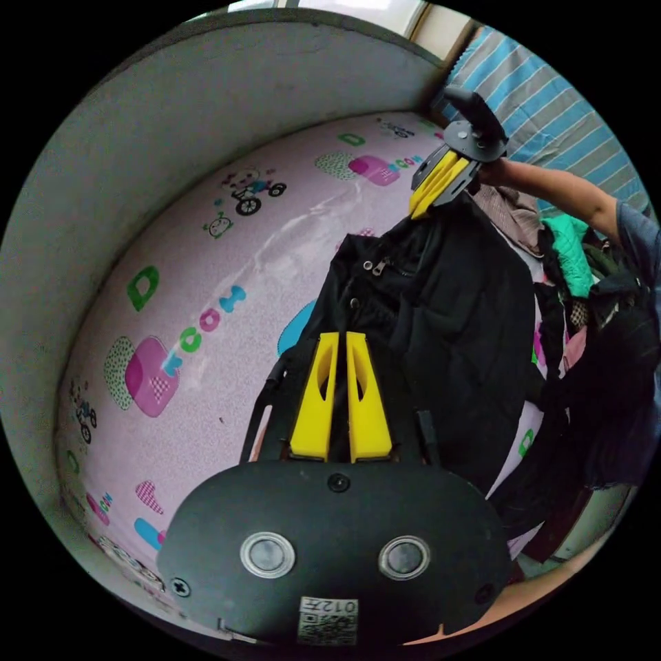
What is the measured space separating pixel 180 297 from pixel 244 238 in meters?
0.127

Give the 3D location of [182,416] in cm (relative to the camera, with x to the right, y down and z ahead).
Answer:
(-20.2, 10.9, 20.2)

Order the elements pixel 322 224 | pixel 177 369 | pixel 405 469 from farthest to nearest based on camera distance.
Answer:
pixel 322 224 > pixel 177 369 > pixel 405 469

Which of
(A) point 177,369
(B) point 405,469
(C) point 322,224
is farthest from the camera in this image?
(C) point 322,224

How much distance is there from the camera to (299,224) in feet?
0.868

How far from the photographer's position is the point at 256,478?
0.046m

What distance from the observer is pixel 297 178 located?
28.0cm

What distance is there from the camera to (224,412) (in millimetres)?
212

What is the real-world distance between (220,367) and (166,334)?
0.102 m

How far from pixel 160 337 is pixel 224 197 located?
0.827 feet

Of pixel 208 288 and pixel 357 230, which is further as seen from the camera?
pixel 357 230

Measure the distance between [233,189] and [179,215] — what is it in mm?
110

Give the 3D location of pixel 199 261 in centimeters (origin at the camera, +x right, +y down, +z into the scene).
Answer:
(-19.6, -10.9, 23.5)

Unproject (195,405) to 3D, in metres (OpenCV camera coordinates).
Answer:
(-0.179, 0.092, 0.207)

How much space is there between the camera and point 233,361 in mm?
224

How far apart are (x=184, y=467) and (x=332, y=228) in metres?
0.420

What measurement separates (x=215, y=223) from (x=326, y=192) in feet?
0.632

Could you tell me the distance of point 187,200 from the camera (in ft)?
0.807

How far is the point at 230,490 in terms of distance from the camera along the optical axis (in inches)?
1.66

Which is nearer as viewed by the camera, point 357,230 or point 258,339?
point 258,339

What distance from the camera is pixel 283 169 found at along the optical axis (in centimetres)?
28.1

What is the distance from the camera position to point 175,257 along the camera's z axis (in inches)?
9.08
